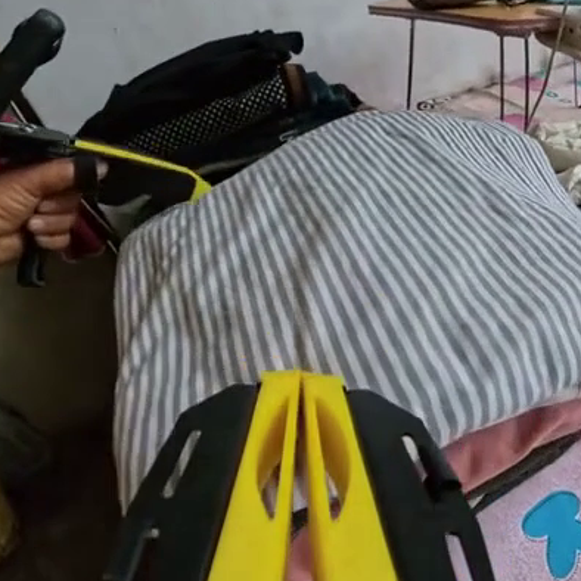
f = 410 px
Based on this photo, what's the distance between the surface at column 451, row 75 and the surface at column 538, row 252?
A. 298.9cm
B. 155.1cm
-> B
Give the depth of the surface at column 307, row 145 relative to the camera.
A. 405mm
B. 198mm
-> A
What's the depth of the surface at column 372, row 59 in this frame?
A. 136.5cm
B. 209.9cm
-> A
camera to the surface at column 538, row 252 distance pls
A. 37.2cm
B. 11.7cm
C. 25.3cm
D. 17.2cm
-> C
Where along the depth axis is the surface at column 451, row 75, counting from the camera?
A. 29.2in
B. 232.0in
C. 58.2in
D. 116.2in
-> C
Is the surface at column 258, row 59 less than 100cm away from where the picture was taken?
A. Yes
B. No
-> A
